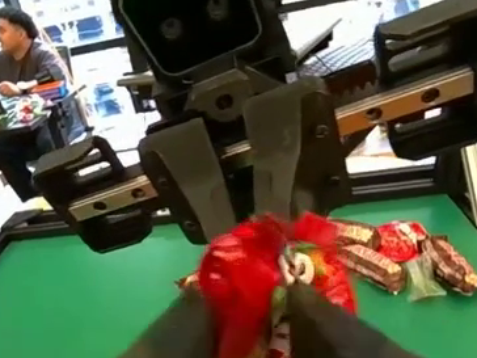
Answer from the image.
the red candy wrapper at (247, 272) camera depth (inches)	3.8
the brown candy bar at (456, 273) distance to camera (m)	0.450
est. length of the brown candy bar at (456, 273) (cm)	7.9
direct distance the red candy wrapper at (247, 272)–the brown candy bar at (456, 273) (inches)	17.5
